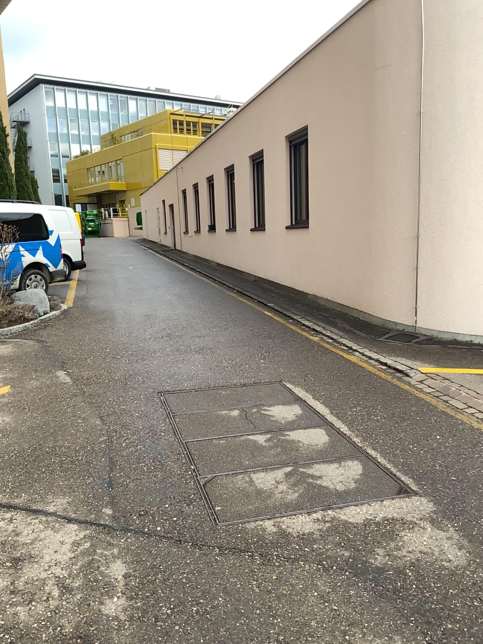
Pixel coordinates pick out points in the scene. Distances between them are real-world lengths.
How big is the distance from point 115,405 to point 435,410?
267 centimetres

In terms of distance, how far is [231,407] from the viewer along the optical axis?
446 cm

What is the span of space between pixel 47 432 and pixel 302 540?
7.09 ft

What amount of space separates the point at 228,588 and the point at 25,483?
1.53 m

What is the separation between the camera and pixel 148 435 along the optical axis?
3.93m

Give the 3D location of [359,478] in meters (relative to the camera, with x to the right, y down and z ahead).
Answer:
(0.72, 0.99, 3.26)

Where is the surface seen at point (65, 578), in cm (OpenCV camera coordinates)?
(-76, 115, 234)

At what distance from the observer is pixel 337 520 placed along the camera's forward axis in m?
2.79

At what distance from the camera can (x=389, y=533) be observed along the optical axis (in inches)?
105

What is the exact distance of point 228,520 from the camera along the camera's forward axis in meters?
2.79

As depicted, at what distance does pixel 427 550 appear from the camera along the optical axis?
8.32 feet

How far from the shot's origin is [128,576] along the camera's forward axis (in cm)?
235

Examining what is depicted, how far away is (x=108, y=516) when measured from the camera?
283 centimetres

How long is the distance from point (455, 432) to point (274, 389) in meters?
1.59

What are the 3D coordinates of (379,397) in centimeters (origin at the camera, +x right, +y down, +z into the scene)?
(123, 73, 471)

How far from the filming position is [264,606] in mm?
2178

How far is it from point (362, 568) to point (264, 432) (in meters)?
1.61
